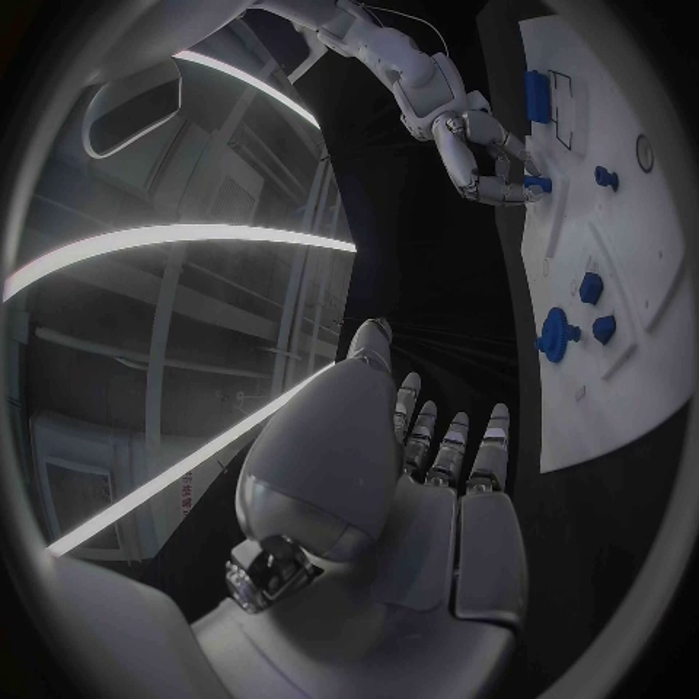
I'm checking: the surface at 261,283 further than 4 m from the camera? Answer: No
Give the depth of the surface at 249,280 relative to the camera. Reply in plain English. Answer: Roughly 2.14 m.
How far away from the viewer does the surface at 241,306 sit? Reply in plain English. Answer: I'd say 2.09 m.
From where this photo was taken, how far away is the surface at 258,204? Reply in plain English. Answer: Around 2.14 m.
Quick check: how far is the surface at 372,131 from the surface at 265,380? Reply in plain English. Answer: It's about 2.43 m.
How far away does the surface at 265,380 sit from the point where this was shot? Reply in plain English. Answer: I'd say 2.47 m.
